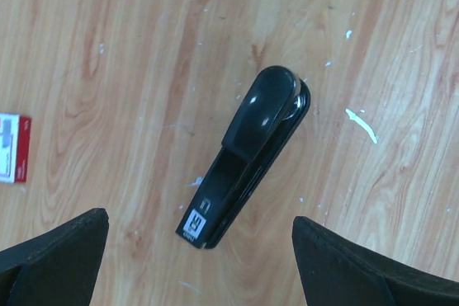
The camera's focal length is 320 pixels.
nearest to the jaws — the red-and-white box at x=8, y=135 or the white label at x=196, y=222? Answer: The white label.
